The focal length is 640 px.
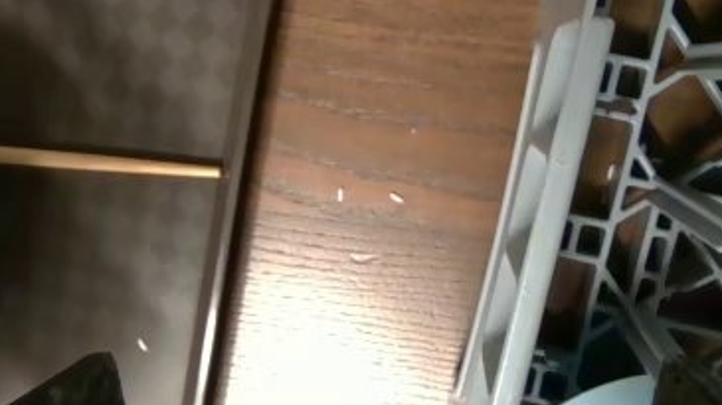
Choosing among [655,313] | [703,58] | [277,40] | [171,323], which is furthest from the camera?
[171,323]

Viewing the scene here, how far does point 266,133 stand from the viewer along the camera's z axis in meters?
0.30

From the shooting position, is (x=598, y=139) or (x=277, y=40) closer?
(x=598, y=139)

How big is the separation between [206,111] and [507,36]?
0.14 meters

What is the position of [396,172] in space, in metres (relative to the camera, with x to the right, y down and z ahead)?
(0.017, -0.014, 0.291)

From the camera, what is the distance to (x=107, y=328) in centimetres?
33.0

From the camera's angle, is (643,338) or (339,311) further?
(339,311)

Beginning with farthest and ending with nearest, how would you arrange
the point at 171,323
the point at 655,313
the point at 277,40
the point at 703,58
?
the point at 171,323, the point at 277,40, the point at 655,313, the point at 703,58

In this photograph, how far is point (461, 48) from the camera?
0.28m

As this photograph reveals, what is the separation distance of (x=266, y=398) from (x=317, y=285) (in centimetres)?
6.5

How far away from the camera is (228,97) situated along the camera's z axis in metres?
0.30

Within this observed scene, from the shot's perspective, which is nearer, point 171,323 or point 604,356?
point 604,356

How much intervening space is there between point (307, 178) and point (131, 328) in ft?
0.39

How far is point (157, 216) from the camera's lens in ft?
1.03

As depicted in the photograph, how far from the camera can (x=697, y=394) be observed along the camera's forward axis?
0.09 meters

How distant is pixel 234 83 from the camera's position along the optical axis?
0.29m

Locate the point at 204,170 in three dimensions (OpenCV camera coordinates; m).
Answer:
(-0.073, -0.015, 0.305)

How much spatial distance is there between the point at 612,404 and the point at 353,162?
146mm

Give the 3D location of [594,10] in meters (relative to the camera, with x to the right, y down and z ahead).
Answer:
(0.064, -0.052, 0.169)

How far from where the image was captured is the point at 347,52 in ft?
0.93

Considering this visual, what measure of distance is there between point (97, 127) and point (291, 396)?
6.29 inches

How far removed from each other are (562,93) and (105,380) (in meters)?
0.15

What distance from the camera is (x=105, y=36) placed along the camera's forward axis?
0.989 feet
